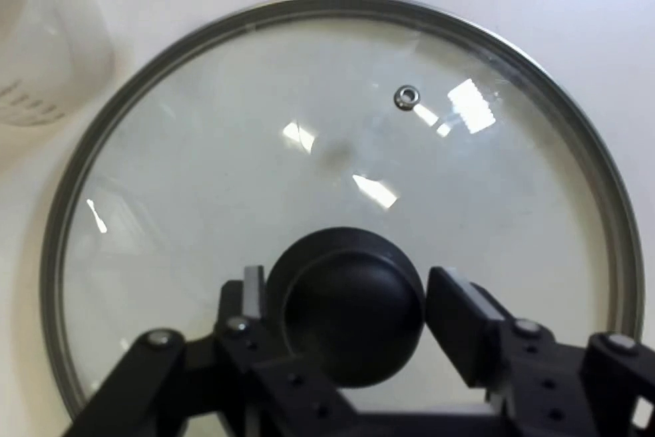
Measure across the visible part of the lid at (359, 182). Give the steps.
Actual size ~ 23.7 cm
Edge pixels: (47, 226), (605, 149)
Size in the image = sqrt((605 - 47)**2 + (226 - 149)**2) = 563 px
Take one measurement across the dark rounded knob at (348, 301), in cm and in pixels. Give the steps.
Actual size ~ 5.1 cm
Edge pixels: (281, 255), (415, 348)
Size in the image = sqrt((415 - 281)**2 + (348 - 255)**2) = 163 px
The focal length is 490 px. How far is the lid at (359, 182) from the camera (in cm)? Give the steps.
Distance from the camera = focal length * actual size / size in the image = 490 * 23.7 / 563 = 20.6 cm
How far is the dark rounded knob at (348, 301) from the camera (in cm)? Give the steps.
Distance from the camera = focal length * actual size / size in the image = 490 * 5.1 / 163 = 15.3 cm
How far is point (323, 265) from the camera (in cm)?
15.1
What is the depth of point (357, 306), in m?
0.149
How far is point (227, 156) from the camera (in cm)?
21.0
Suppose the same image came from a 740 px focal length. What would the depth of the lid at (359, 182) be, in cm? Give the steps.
Distance from the camera = focal length * actual size / size in the image = 740 * 23.7 / 563 = 31.2 cm
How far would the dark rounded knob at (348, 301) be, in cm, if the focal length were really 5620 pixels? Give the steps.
Distance from the camera = focal length * actual size / size in the image = 5620 * 5.1 / 163 = 175.8 cm
